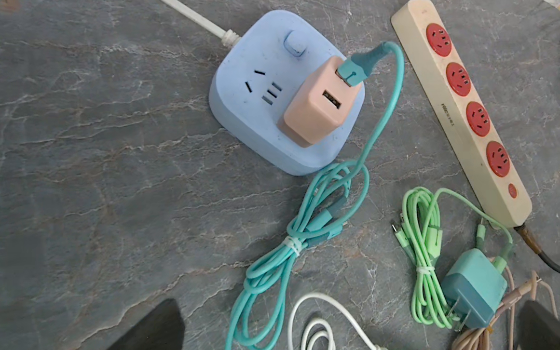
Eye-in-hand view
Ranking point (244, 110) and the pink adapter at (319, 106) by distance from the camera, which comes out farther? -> That would be point (244, 110).
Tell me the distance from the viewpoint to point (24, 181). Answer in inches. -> It's roughly 7.6 in from the lens.
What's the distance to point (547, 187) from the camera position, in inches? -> It's 14.6 in away.
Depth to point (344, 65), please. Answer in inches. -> It's roughly 6.9 in from the lens.
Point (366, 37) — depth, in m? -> Maybe 0.303 m.
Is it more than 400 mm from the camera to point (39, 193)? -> No.
